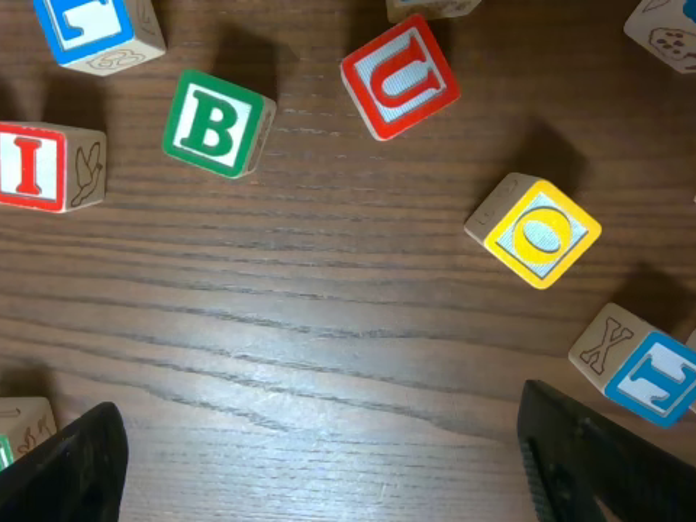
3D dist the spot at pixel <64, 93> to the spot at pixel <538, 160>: 19 cm
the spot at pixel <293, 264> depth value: 20 cm
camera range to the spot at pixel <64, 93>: 18 cm
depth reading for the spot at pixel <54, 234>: 20 cm
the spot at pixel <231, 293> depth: 20 cm
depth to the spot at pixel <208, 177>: 19 cm
